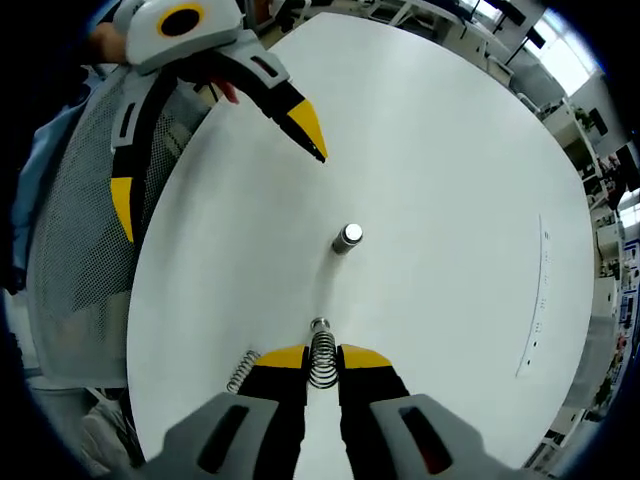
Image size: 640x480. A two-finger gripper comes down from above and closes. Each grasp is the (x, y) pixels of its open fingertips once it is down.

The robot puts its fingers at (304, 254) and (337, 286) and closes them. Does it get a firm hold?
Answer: No

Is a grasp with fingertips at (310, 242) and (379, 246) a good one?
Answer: Yes

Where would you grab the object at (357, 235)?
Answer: [[328, 226], [362, 256]]

